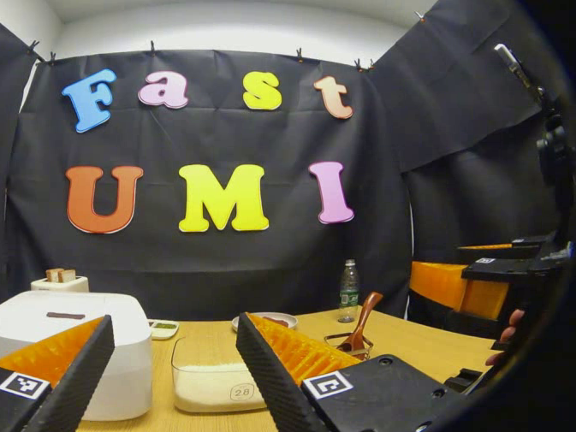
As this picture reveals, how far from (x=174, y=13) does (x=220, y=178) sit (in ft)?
5.30

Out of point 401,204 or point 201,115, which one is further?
point 401,204

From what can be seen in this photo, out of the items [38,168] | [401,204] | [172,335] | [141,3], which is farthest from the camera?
[141,3]

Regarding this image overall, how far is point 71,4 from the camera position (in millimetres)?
975

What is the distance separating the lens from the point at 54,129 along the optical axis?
0.75 meters

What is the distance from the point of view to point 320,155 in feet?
3.71

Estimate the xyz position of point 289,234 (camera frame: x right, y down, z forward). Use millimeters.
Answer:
(9, 80, 1043)

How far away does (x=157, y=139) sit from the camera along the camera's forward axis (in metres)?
0.92

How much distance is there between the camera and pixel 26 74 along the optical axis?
617mm

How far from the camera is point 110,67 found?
34.60 inches

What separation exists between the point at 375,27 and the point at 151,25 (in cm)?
167.3

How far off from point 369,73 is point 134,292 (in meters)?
1.57

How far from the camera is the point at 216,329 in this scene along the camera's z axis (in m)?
0.71

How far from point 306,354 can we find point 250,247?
2.927 feet

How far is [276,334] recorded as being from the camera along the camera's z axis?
0.418 ft

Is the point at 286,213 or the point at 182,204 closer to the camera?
the point at 182,204

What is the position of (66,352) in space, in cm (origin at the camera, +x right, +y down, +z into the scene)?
(-8.7, 7.3, 7.6)
